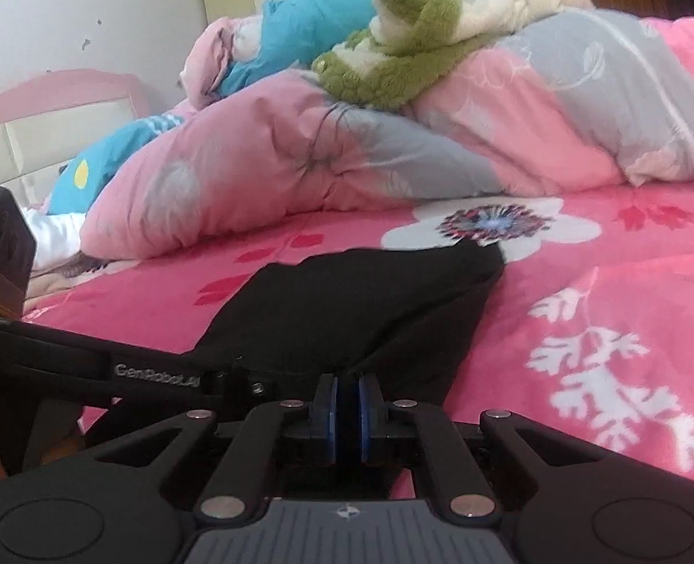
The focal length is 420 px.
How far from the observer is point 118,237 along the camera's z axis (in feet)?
1.864

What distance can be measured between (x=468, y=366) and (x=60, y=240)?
2.210 feet

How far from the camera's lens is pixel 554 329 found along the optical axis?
23.9cm

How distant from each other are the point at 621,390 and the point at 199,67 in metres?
0.776

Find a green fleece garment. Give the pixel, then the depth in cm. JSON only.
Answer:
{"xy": [398, 45], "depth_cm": 48.6}

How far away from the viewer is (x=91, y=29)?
4.242 feet

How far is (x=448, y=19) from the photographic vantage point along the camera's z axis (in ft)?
1.455

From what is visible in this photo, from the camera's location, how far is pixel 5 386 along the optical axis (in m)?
0.112

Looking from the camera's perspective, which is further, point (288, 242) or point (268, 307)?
point (288, 242)

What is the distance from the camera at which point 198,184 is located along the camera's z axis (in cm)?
52.7

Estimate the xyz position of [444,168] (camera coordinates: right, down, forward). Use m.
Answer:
(0.119, -0.138, 0.501)

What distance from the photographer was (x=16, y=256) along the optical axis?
0.498ft

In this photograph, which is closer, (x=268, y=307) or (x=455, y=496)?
(x=455, y=496)

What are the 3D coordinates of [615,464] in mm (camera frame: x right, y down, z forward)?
(49, 34, 62)

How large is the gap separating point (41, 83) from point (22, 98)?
11.4 cm

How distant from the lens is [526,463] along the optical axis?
68 millimetres

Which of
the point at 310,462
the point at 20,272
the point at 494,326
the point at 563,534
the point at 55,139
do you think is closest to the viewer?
the point at 563,534

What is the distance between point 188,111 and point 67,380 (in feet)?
2.561
